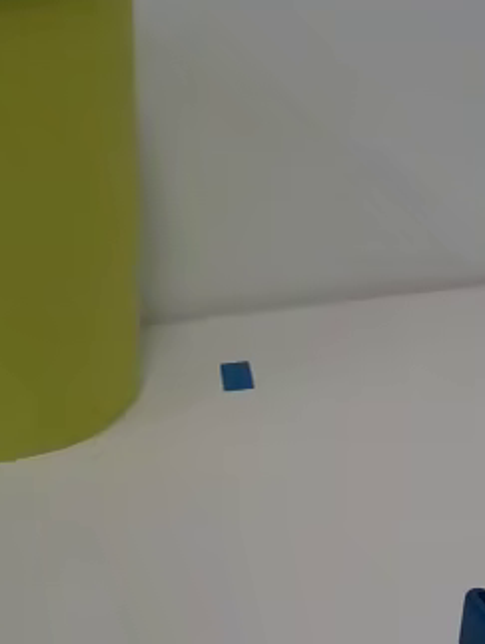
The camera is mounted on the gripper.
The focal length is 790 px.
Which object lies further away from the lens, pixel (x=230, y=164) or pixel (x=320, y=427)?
Pixel (x=230, y=164).
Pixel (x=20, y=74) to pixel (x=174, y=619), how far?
23.8 cm.
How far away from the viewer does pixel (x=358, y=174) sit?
57.3 cm.
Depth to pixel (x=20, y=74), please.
34.0 cm.
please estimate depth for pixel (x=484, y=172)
59.0 cm.
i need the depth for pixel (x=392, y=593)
31.4 cm.
